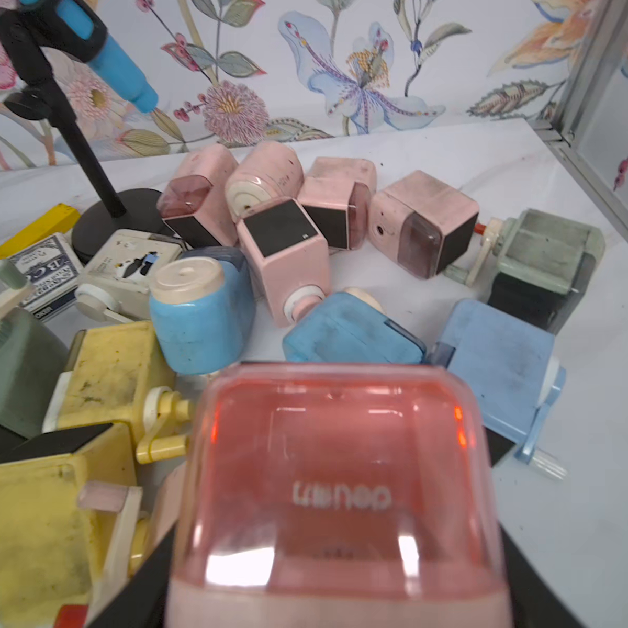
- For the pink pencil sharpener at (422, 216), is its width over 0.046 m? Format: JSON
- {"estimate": true}
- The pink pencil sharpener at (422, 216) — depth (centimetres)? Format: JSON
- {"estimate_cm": 28.7}
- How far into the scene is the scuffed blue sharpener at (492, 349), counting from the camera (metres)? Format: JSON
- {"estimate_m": 0.214}
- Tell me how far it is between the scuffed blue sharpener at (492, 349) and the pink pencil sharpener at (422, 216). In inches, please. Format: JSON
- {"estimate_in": 4.7}
